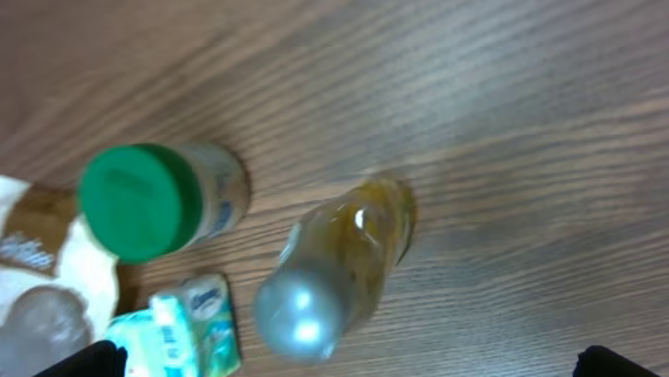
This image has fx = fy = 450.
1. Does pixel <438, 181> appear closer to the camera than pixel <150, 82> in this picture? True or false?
true
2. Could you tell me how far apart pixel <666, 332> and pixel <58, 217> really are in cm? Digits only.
42.3
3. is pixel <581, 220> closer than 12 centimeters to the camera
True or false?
false
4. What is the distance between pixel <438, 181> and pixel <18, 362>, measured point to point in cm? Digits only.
35.0
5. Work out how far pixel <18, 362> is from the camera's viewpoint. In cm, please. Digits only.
35.5
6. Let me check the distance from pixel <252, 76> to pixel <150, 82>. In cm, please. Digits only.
8.2
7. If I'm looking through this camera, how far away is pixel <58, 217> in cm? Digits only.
34.1
